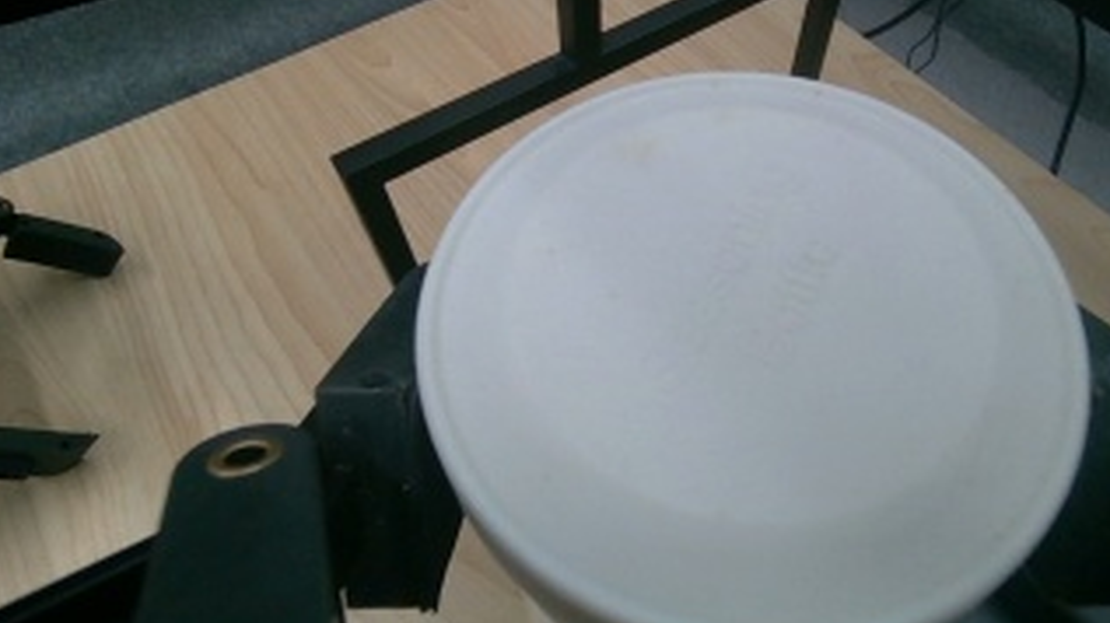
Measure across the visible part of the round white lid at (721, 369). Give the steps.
True span ≈ 6.2 cm
Endpoints: (418, 369), (1090, 369)
Span in the image = 1090 - 418 = 672 px
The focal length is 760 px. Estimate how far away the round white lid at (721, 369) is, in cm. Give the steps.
Distance from the camera = focal length × true span / span in the image = 760 × 6.2 / 672 = 7.0 cm
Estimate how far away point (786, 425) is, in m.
0.068
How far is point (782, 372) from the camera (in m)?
0.071
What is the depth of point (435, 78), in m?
0.440
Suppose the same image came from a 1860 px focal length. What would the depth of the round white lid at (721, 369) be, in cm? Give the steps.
Distance from the camera = focal length × true span / span in the image = 1860 × 6.2 / 672 = 17.2 cm
